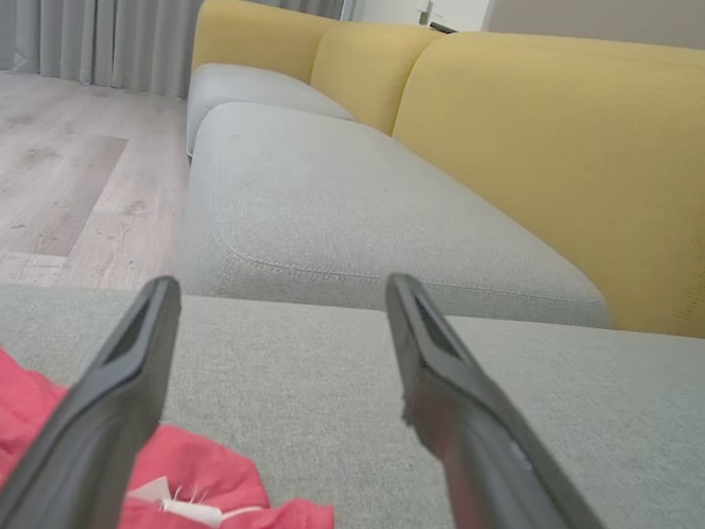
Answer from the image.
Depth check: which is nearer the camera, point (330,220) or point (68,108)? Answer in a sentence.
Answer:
Point (330,220) is closer to the camera.
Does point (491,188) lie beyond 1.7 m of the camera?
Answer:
No.
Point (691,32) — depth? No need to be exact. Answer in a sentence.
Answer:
I'd estimate 1.12 m.
